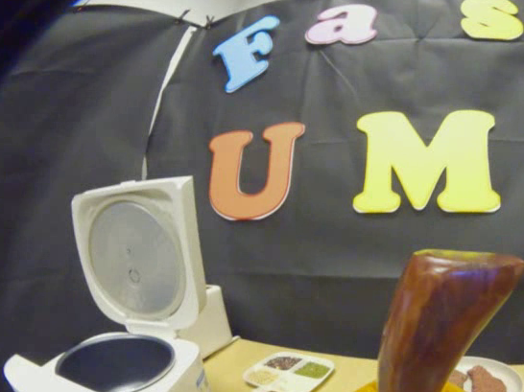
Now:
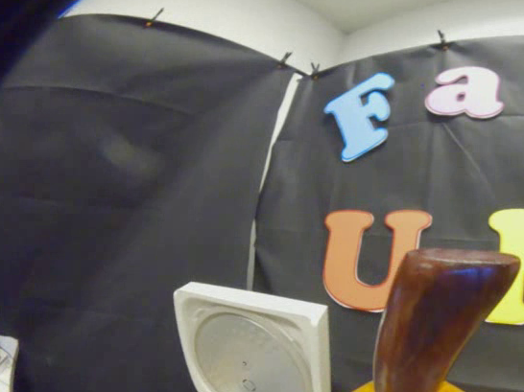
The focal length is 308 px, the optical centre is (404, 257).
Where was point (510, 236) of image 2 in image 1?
[375, 134]
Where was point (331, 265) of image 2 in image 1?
[215, 183]
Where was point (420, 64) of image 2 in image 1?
[306, 6]
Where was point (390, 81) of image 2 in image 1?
[275, 22]
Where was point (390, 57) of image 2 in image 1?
[279, 3]
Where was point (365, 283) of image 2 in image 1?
[245, 193]
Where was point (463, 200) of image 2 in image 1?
[333, 110]
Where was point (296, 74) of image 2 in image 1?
[191, 27]
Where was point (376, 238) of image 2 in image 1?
[255, 151]
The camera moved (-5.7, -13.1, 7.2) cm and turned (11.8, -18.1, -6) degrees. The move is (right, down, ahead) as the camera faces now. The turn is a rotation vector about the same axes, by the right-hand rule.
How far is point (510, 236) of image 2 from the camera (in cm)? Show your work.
Match in image 1: (375, 134)
Lens distortion: too large to triangulate
Depth by eye ≈ 70.2 cm
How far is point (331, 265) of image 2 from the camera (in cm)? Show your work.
Match in image 1: (215, 183)
Lens distortion: too large to triangulate
Depth by eye ≈ 77.6 cm
